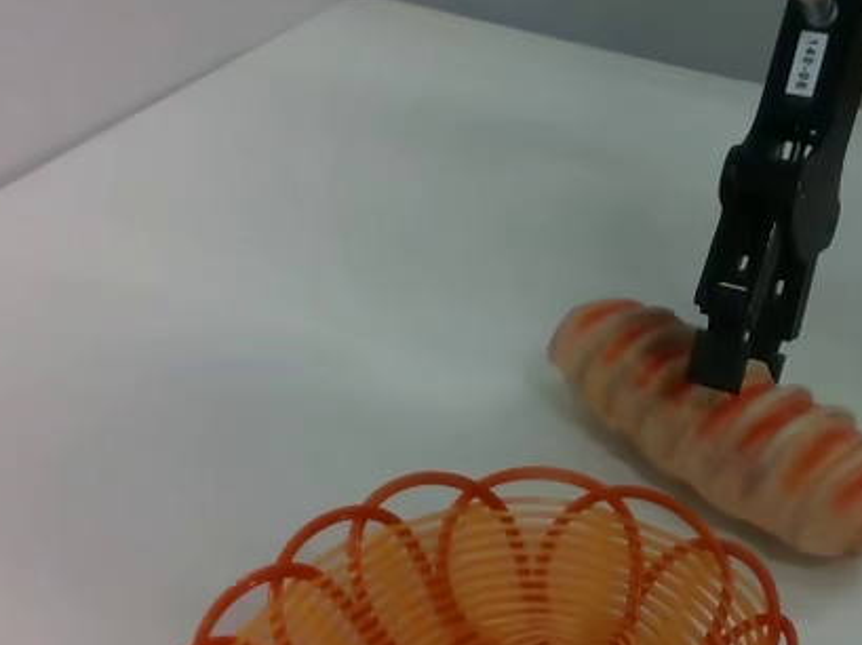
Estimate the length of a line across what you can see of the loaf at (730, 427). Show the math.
Actual span ≈ 4.8 cm
Edges: (695, 490), (763, 369)
Span in pixels = √((763 - 695)² + (490 - 369)²) = 139 px
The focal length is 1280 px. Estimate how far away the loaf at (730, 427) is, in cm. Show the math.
Distance = focal length · actual span / span in pixels = 1280 · 4.8 / 139 = 44.2 cm
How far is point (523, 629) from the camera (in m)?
0.366
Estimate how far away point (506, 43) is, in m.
0.838
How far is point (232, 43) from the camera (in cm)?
73.2
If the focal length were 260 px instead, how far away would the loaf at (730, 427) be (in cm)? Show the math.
Distance = focal length · actual span / span in pixels = 260 · 4.8 / 139 = 9.0 cm
